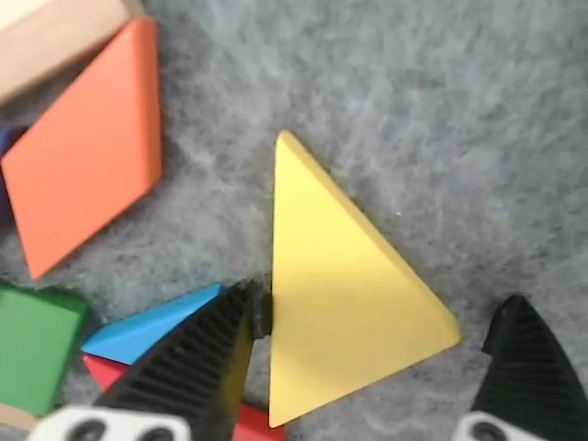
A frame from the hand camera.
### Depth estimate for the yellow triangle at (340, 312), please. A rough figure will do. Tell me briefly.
Around 4 inches.

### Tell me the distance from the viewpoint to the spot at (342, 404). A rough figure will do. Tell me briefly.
5 inches or so.

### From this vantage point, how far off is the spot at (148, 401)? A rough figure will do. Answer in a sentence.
I'd estimate 3 inches.

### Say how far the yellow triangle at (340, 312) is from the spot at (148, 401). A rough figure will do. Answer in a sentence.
They're about 2 inches apart.

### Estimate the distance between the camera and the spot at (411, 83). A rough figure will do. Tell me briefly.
Estimated at 3 inches.

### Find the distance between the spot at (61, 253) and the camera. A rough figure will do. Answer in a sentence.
That's 4 inches.

